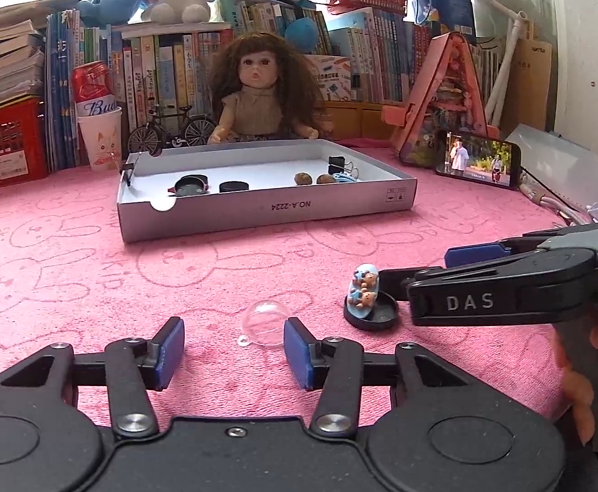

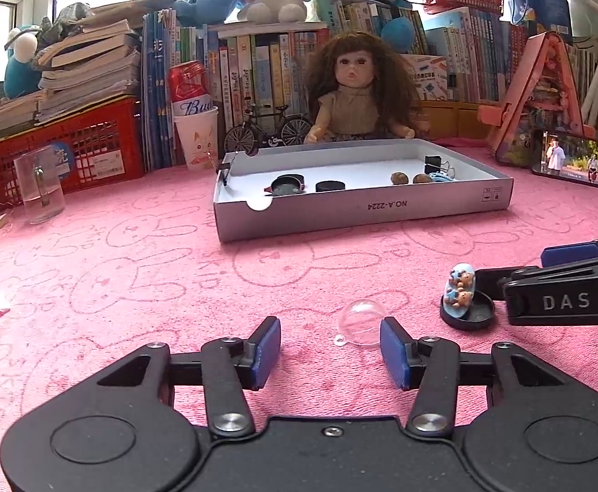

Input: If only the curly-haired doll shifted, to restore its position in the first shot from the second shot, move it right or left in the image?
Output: left
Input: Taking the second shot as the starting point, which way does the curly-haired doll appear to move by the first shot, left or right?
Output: left
